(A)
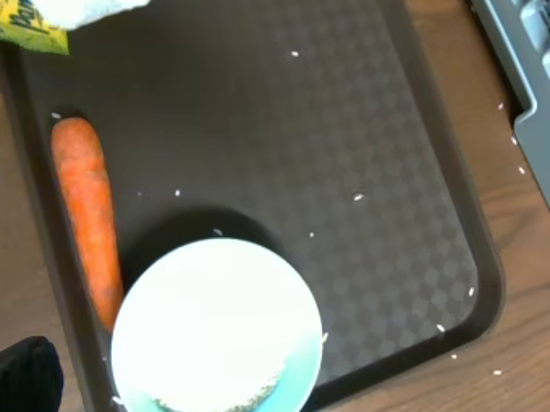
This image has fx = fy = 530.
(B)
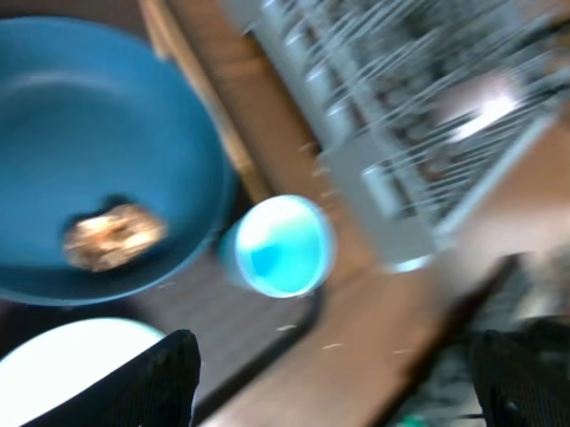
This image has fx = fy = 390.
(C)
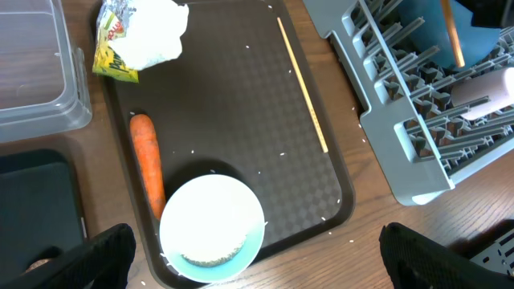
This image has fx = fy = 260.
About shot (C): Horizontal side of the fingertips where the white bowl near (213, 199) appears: left
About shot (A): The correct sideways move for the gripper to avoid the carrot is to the right.
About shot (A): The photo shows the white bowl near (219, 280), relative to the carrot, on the right.
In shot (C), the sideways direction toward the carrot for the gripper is left.
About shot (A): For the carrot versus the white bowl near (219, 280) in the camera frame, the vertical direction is up.
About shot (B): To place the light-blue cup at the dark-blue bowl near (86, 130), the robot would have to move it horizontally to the left in the image.
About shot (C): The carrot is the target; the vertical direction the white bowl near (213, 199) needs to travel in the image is up.
